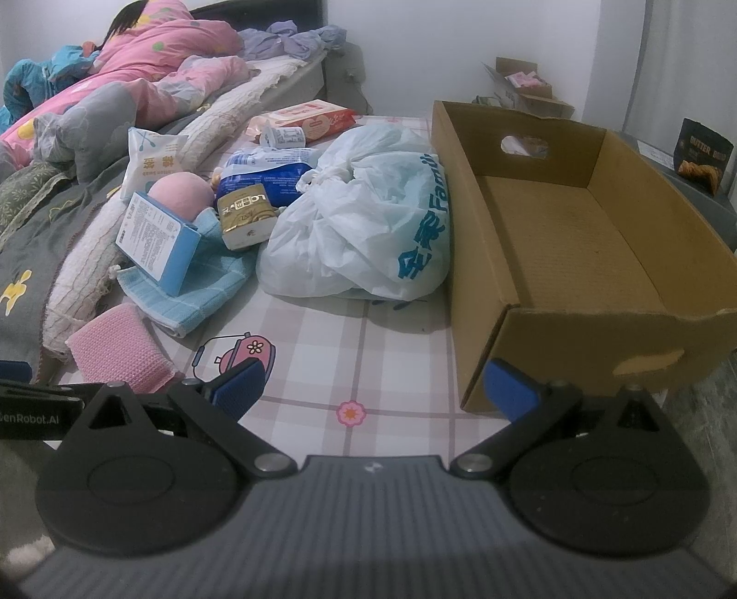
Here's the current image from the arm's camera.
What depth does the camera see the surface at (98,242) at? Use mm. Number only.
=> 292
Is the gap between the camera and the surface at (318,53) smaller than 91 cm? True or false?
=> False
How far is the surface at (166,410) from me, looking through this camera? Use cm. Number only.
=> 7.1
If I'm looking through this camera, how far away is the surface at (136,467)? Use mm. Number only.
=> 47
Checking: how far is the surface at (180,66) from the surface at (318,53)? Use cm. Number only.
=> 64.6
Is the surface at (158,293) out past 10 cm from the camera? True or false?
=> True
